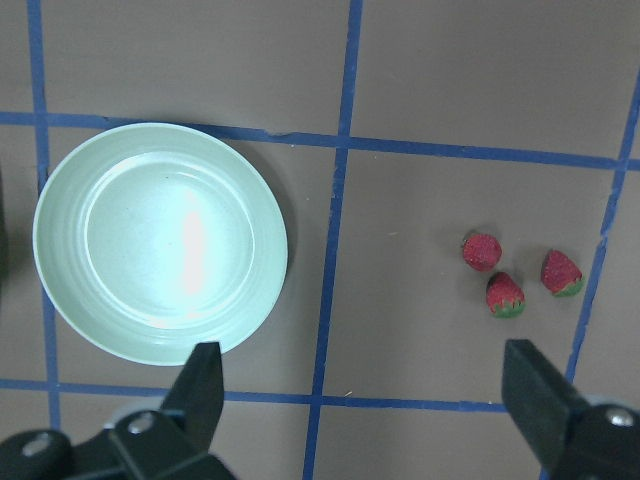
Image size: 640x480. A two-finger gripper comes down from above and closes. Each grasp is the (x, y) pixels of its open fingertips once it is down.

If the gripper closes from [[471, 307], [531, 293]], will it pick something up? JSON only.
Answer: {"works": true}

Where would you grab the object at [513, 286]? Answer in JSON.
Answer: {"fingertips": [[476, 316], [521, 271]]}

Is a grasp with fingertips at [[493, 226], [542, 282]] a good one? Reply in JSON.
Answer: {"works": false, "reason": "finger_hits_object"}

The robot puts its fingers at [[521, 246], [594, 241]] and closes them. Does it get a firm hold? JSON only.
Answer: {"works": false, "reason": "misses"}

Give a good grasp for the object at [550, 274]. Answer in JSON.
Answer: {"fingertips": [[534, 310], [579, 233]]}

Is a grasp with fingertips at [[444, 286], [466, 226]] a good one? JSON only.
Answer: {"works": false, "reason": "slips"}

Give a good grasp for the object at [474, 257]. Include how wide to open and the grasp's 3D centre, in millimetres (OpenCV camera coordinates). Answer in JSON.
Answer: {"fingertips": [[457, 271], [497, 224]], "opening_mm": 52, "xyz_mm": [129, 8, 404]}

